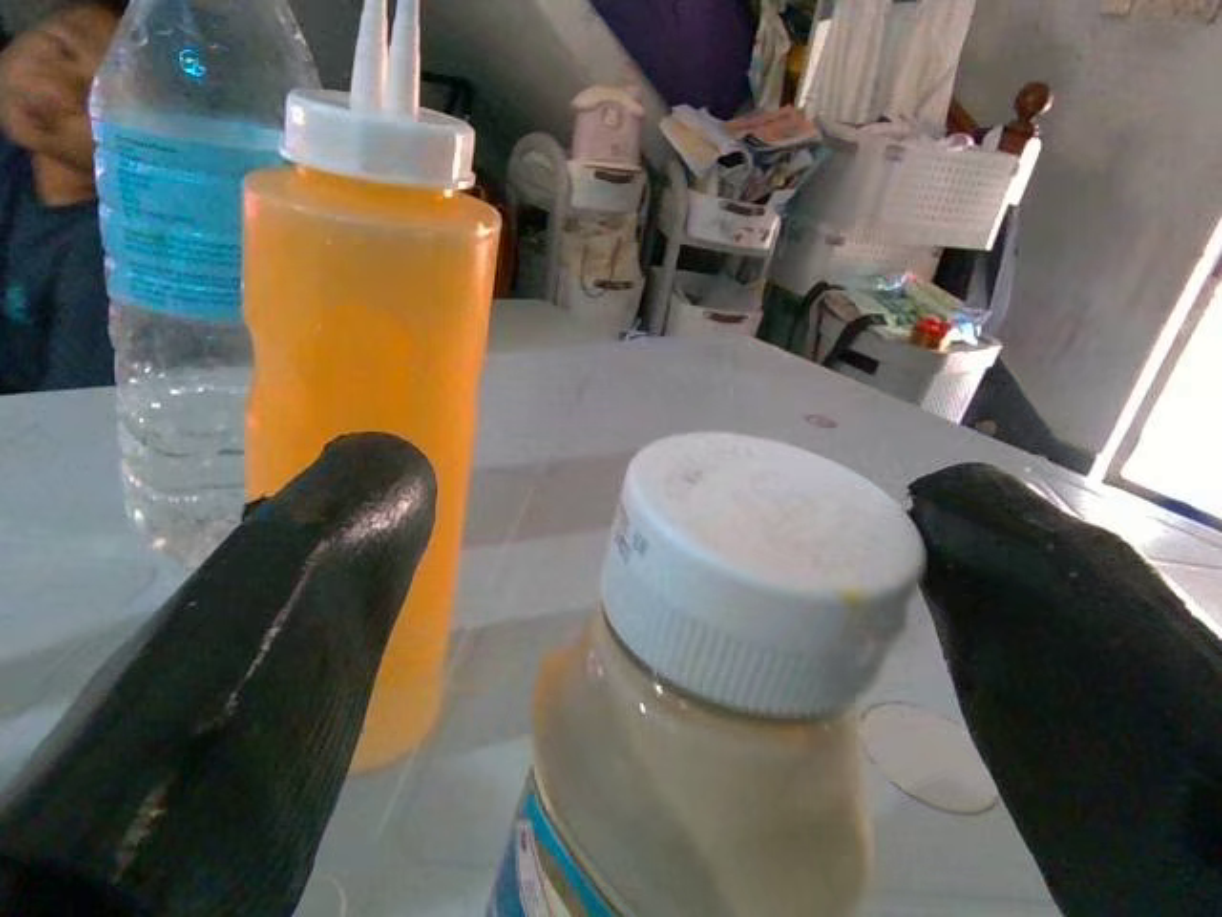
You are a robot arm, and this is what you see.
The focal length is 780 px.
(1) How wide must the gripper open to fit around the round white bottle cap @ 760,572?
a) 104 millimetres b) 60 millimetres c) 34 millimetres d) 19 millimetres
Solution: c)
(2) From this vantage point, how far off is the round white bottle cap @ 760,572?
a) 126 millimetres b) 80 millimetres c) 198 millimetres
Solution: b)
